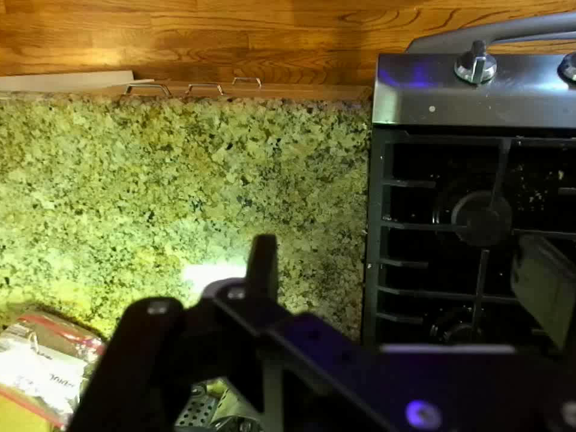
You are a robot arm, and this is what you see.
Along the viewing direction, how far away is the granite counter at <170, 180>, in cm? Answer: I'd estimate 68.1 centimetres.
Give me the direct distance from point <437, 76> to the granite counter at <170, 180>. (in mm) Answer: Close to 411 millimetres.
